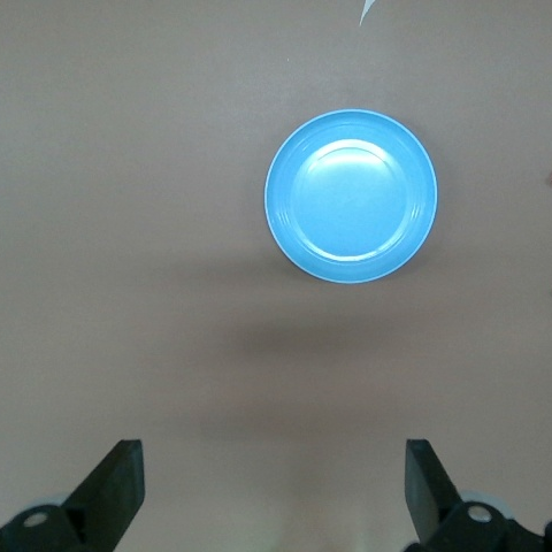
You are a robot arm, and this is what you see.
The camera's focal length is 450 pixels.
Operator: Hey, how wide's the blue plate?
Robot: about 19.6 centimeters
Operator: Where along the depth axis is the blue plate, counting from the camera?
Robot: about 52.6 centimeters
